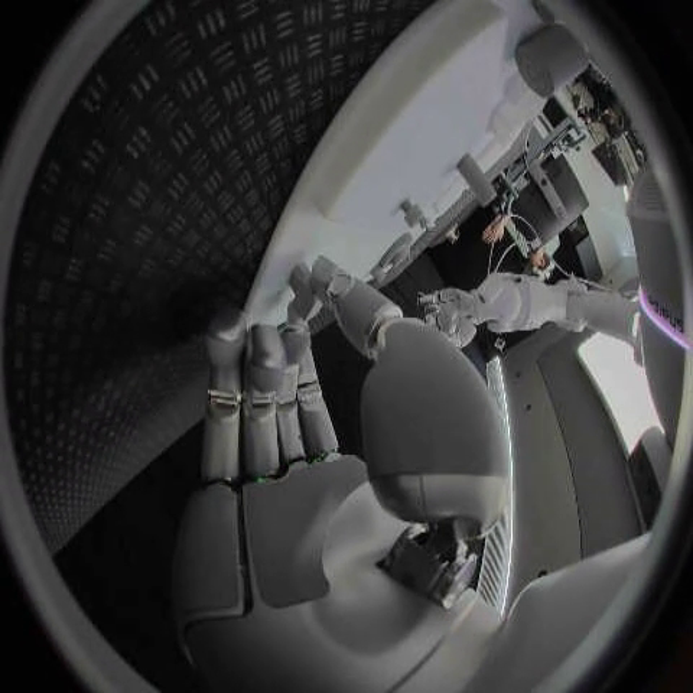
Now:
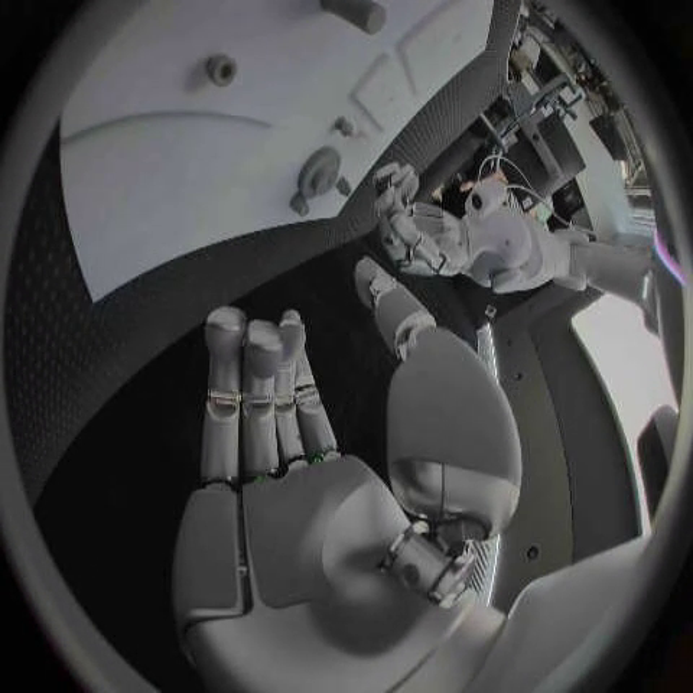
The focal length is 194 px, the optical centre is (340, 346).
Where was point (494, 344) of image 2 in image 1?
[503, 376]
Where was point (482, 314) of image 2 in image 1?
[492, 345]
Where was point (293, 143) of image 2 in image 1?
[393, 236]
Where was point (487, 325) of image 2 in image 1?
[496, 357]
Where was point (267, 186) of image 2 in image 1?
[366, 264]
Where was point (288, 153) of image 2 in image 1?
[387, 242]
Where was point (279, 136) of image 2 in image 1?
[389, 234]
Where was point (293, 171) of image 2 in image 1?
[383, 252]
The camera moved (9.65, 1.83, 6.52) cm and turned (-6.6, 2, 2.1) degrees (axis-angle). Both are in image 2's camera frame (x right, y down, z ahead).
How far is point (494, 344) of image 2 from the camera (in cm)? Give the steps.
In image 1: (503, 376)
Lens distortion: too large to triangulate
Estimated depth ≈ 211.9 cm
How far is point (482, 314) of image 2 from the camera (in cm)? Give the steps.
In image 1: (492, 345)
Lens distortion: too large to triangulate
Estimated depth ≈ 235.2 cm
